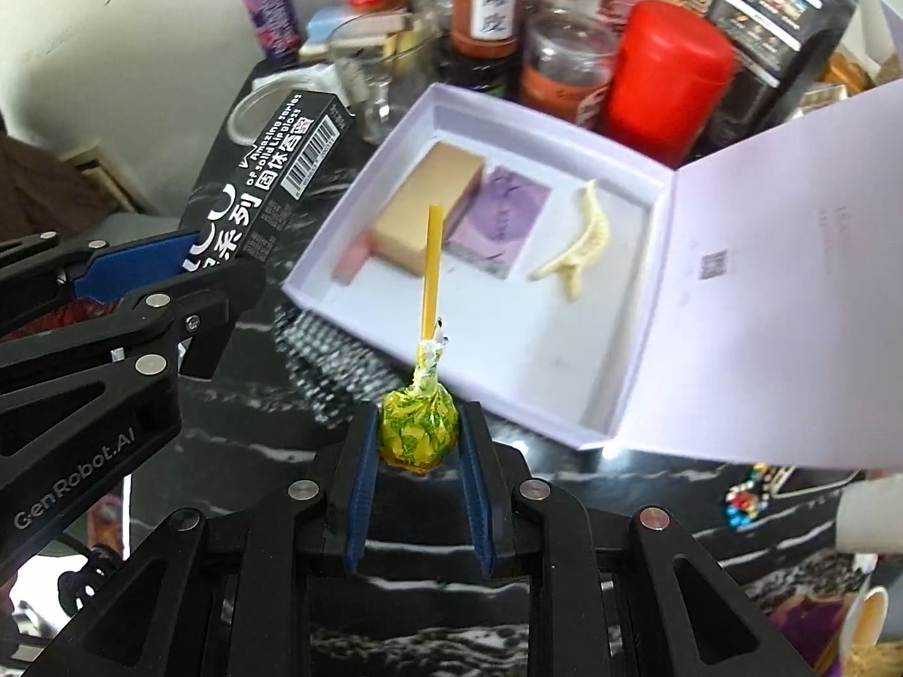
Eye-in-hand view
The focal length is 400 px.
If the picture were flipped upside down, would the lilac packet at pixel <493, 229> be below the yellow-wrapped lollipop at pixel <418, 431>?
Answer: yes
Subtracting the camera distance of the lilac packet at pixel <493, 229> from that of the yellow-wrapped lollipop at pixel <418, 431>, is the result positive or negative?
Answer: negative
